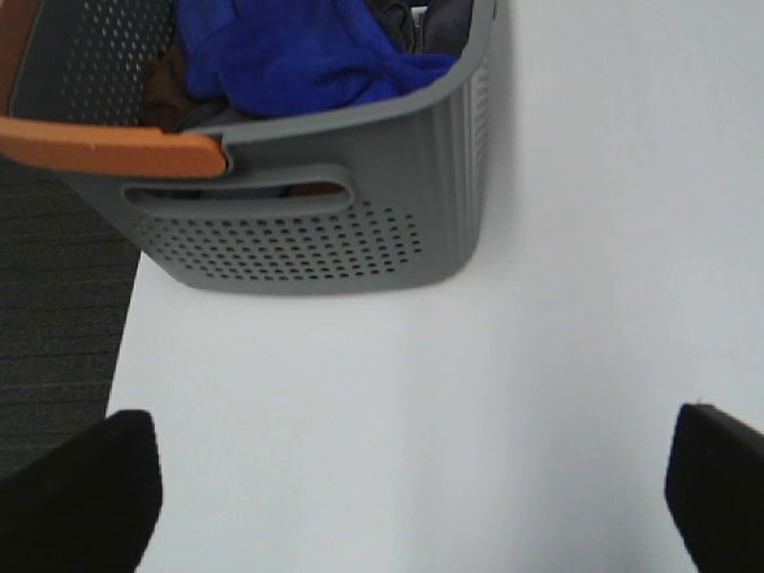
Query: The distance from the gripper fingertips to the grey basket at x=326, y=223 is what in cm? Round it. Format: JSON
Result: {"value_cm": 25}
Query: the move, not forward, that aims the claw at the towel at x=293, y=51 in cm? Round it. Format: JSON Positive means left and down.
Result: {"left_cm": 8, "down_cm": -6}
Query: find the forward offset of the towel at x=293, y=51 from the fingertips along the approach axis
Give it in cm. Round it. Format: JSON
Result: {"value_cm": 39}
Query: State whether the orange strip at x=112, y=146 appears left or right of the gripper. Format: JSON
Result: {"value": "left"}
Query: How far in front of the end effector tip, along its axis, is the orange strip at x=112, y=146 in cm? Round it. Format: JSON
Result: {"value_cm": 19}
